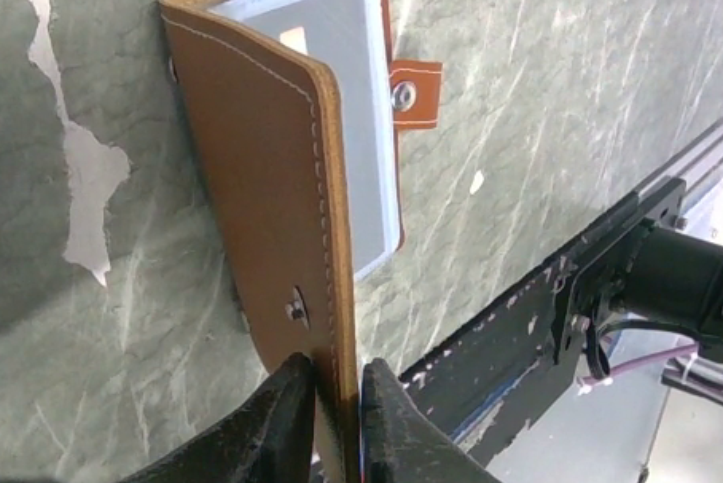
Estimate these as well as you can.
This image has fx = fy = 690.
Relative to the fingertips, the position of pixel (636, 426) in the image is lower.
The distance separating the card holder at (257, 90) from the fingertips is 6 cm.
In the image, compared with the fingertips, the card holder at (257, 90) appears higher.
